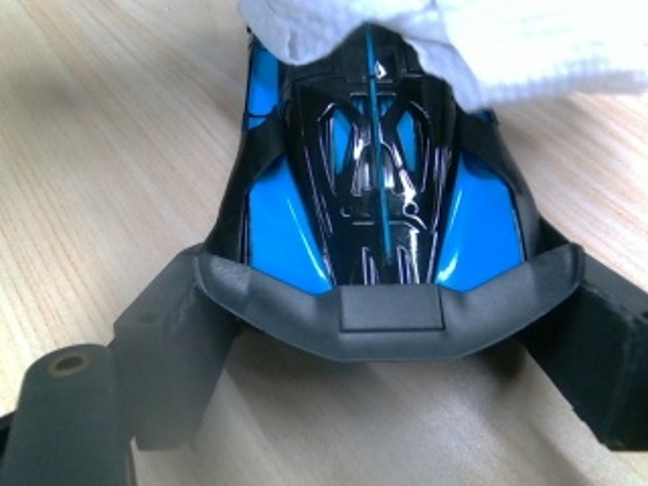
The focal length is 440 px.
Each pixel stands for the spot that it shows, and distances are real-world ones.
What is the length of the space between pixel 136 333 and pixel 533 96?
0.271ft

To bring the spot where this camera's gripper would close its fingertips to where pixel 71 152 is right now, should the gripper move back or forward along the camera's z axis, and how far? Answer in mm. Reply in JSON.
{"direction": "forward", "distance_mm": 25}

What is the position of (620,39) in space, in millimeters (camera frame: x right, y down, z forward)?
(58, -40, 84)

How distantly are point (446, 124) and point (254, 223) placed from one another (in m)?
0.041

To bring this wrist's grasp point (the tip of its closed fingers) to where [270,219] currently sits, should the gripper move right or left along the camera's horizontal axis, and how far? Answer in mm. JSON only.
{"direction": "left", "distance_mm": 21}

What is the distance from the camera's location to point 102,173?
0.436 ft

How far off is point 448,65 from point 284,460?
8.7 centimetres

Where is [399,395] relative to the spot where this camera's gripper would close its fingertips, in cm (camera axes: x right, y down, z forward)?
(0.5, 2.6, -1.5)

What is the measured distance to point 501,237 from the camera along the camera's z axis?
0.075 m

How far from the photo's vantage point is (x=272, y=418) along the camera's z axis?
0.096 meters

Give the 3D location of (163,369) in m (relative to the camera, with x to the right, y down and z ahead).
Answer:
(-0.023, 0.018, 0.064)

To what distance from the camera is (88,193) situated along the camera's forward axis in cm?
12.9

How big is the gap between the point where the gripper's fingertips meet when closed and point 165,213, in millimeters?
60

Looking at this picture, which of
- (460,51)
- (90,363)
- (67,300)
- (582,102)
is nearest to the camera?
(90,363)

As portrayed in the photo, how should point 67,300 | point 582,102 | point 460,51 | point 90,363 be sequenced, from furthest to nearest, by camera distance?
point 582,102
point 67,300
point 460,51
point 90,363

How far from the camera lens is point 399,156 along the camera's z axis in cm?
8.0

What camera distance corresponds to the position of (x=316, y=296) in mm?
66

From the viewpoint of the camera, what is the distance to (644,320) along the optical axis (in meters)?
0.059

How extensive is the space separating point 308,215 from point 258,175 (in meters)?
0.012

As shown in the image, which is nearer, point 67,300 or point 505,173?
point 505,173

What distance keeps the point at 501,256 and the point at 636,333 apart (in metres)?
0.022

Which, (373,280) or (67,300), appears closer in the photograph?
(373,280)

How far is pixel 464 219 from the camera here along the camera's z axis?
77 mm

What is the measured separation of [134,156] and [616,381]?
0.133m

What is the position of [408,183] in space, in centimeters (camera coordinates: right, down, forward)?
(1.5, -1.1, 7.9)

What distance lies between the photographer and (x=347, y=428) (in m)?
0.095

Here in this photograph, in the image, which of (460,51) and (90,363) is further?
(460,51)
